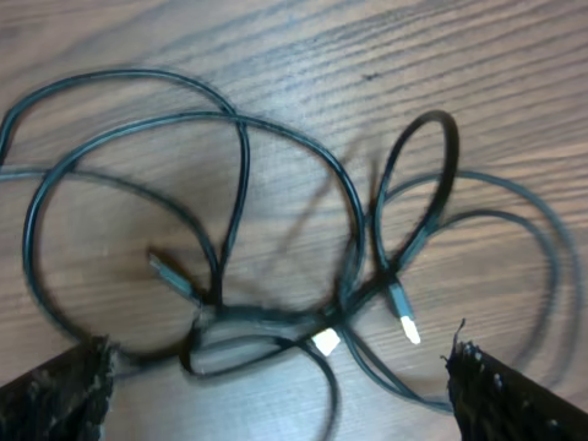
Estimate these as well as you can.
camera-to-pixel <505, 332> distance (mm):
262
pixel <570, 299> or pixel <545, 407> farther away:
pixel <570, 299>
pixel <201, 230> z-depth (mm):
224
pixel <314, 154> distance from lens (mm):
228
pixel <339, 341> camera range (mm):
245
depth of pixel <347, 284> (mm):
241
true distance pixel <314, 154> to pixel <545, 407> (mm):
179
